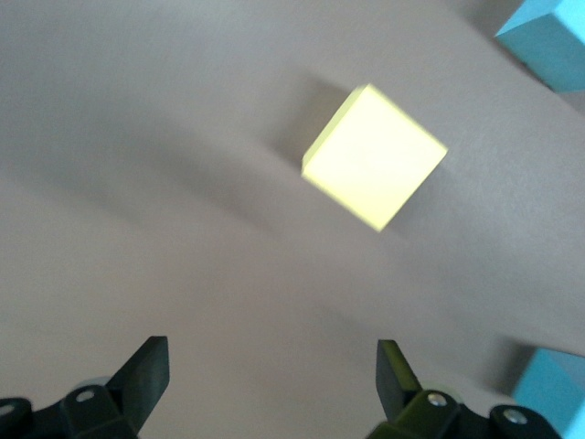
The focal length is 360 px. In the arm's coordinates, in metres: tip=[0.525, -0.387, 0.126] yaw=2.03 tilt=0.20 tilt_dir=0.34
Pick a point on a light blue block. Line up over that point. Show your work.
Light blue block: pixel (551, 384)
Where the gripper would land: (286, 252)
Offset right in the picture ~ 0.218 m
Offset up in the picture ~ -0.108 m
Picture right, in the arm's axes = (cos(yaw), sin(yaw)) = (cos(2.03), sin(2.03)) = (-0.443, 0.896)
Picture up, in the arm's axes = (-sin(yaw), cos(yaw)) = (-0.896, -0.443)
Move = offset right * picture right + offset up * picture up = 0.218 * (-0.443, 0.896) + (-0.108) * (-0.896, -0.443) = (0.000, 0.243) m
Goal = tip + move = (0.525, -0.387) + (0.000, 0.243) = (0.525, -0.144) m
Length of the move = sqrt(0.000**2 + 0.243**2) = 0.243 m
Already lined up (within 0.02 m)? 0.243 >= 0.02, so no
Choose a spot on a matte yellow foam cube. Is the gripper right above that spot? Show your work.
Matte yellow foam cube: pixel (372, 155)
Where the gripper would land: (286, 252)
Offset right in the picture ~ 0.055 m
Offset up in the picture ~ 0.086 m
Picture right, in the arm's axes = (cos(yaw), sin(yaw)) = (cos(2.03), sin(2.03)) = (-0.443, 0.896)
Picture up, in the arm's axes = (-sin(yaw), cos(yaw)) = (-0.896, -0.443)
Move = offset right * picture right + offset up * picture up = 0.055 * (-0.443, 0.896) + 0.086 * (-0.896, -0.443) = (-0.101, 0.011) m
Goal = tip + move = (0.525, -0.387) + (-0.101, 0.011) = (0.424, -0.376) m
Length of the move = sqrt((-0.101)**2 + 0.011**2) = 0.102 m
Lined up (within 0.02 m)? 0.102 >= 0.02, so no
